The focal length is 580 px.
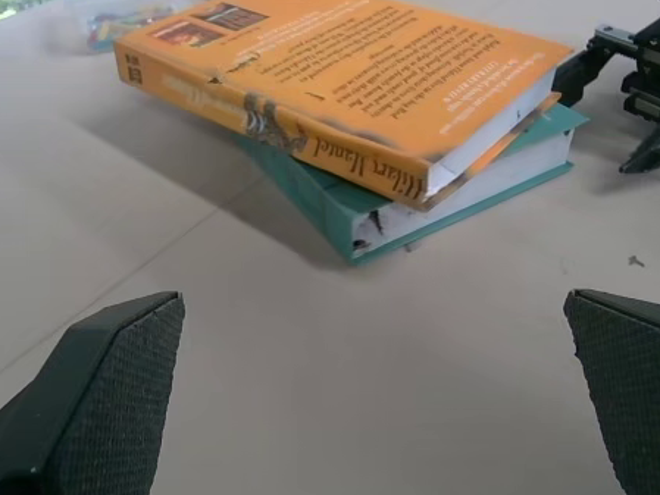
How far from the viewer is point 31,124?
39.1 cm

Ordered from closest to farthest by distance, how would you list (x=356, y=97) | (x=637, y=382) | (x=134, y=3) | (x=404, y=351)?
1. (x=637, y=382)
2. (x=404, y=351)
3. (x=356, y=97)
4. (x=134, y=3)

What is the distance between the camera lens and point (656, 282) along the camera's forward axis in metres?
0.267

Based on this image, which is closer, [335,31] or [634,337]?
[634,337]

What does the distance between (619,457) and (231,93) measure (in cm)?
27.7

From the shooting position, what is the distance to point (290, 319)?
0.256 metres

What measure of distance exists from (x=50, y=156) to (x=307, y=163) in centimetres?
17.5

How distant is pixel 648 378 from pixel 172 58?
1.084 ft

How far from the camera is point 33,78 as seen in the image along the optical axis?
44.4 centimetres

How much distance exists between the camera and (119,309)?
8.7 centimetres

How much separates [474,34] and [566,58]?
0.057 metres

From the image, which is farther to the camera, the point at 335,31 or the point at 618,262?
the point at 335,31

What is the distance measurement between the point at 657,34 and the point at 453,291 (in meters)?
0.216

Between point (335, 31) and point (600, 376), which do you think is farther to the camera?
point (335, 31)

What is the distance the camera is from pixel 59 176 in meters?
0.343

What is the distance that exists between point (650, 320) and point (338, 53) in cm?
29.5

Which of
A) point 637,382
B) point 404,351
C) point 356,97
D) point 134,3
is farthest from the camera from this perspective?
point 134,3

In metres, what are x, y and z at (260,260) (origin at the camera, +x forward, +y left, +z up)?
(0.286, 0.034, -0.007)

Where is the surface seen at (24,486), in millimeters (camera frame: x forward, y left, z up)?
(56, 31, -24)

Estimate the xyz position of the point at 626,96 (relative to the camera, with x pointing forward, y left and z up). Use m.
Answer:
(0.393, -0.199, 0.102)

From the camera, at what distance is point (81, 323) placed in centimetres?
7.9

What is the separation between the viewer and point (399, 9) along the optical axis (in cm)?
39.4

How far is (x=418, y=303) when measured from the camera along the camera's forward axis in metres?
0.262
